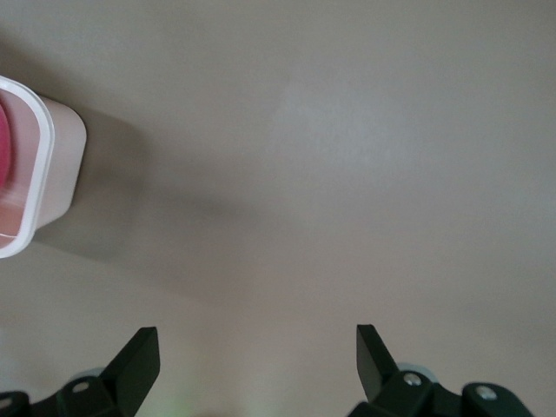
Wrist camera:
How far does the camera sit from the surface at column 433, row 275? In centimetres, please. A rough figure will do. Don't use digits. Sixty-one centimetres
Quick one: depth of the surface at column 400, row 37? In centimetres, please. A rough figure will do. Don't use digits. Fifty-two centimetres
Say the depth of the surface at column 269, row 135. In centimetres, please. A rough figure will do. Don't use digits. Fifty-six centimetres
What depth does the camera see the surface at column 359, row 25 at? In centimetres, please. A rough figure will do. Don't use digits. Fifty-two centimetres
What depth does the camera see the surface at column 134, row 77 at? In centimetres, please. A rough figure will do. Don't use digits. Fifty-four centimetres
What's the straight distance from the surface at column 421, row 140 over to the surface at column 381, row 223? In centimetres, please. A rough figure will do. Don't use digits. Sixteen centimetres
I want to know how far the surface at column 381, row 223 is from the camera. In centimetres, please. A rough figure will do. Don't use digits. Fifty-nine centimetres
